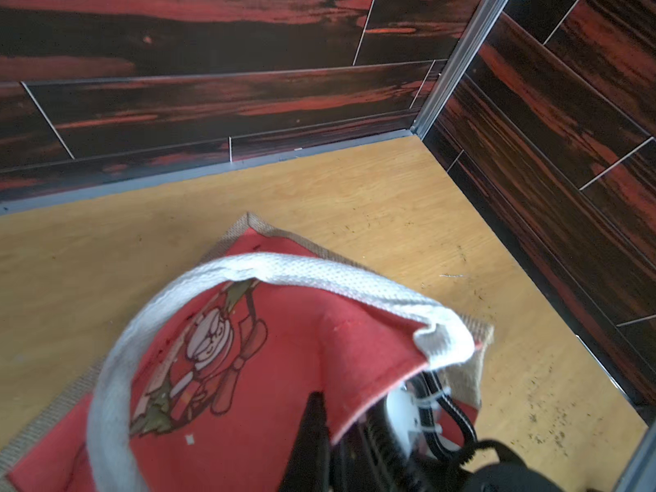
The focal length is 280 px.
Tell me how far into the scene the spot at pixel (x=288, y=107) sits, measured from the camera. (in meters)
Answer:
approx. 0.491 meters
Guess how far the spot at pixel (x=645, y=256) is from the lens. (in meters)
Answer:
approx. 0.457 meters
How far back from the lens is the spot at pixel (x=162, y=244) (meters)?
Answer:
approx. 0.404 meters
